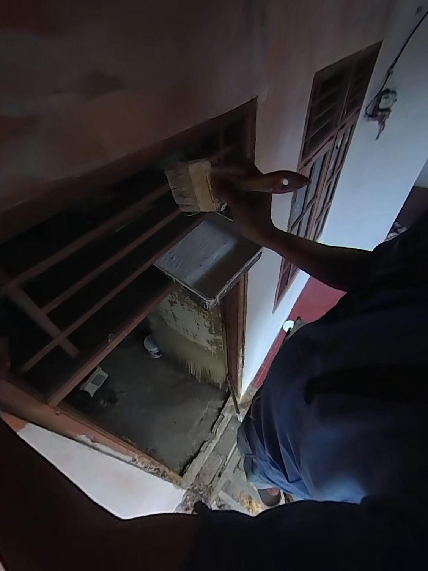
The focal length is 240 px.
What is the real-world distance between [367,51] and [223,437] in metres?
2.92

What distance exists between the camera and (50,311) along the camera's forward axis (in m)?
0.42

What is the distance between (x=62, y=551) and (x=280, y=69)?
3.396ft

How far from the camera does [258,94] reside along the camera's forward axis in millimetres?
639

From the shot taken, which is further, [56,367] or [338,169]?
[338,169]

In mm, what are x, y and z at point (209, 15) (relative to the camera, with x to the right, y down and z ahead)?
(-8, -461, 419)

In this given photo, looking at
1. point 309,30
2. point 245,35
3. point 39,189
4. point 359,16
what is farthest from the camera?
point 359,16

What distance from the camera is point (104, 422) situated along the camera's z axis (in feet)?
6.57

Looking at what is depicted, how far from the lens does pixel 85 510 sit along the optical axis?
21.5 centimetres

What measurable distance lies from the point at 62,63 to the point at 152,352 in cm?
245.8

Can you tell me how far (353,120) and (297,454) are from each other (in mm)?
2294

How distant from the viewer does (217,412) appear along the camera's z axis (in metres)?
2.25

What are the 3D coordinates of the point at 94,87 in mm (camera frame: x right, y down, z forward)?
(-153, -254, 315)

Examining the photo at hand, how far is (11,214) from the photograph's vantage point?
0.30 m

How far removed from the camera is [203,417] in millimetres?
2224

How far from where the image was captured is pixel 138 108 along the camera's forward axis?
15.18 inches

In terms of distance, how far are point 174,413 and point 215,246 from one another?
200.0cm

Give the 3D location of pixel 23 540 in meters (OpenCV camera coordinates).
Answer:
(-0.150, 0.200, 0.192)

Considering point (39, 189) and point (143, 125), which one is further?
point (143, 125)

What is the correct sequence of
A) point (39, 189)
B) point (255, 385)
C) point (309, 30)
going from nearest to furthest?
point (39, 189) < point (309, 30) < point (255, 385)

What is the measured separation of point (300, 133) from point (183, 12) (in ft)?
2.83

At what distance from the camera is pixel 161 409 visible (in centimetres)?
223.1

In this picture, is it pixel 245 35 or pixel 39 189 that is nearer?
pixel 39 189
